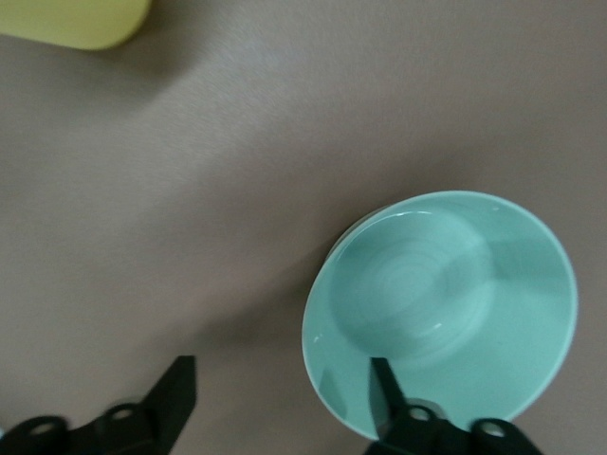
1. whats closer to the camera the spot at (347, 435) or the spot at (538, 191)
the spot at (538, 191)
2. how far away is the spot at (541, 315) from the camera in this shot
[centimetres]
17.4 centimeters from the camera.
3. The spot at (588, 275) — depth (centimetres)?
Its depth is about 19.7 centimeters.
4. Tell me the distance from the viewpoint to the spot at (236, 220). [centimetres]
It's roughly 17.6 centimeters from the lens.
